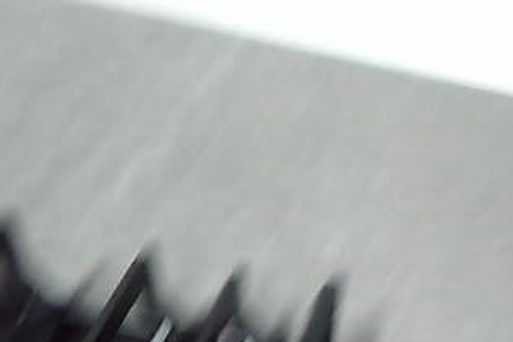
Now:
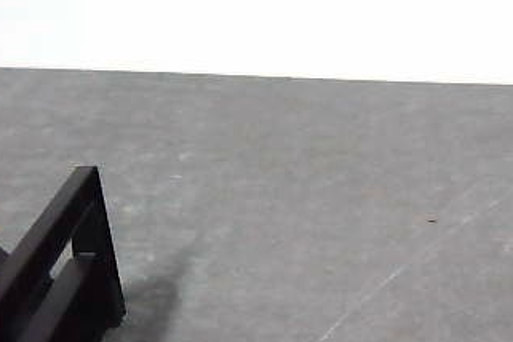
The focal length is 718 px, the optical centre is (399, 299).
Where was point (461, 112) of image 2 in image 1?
out of view
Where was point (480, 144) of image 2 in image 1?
out of view
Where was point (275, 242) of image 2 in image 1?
[450, 313]
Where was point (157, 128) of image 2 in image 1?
[353, 142]
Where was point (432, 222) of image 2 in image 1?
out of view
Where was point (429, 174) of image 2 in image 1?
out of view
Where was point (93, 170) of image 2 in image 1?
[335, 286]
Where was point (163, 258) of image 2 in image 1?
[358, 316]
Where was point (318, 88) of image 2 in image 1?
[501, 105]
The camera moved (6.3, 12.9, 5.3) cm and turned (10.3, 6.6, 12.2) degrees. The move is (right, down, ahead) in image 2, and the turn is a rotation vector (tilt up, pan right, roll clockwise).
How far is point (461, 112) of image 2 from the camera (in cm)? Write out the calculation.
Match in image 1: out of view, so can't triangulate
Depth ≈ 64.4 cm
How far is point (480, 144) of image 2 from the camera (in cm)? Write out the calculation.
Match in image 1: out of view, so can't triangulate
Depth ≈ 58.1 cm
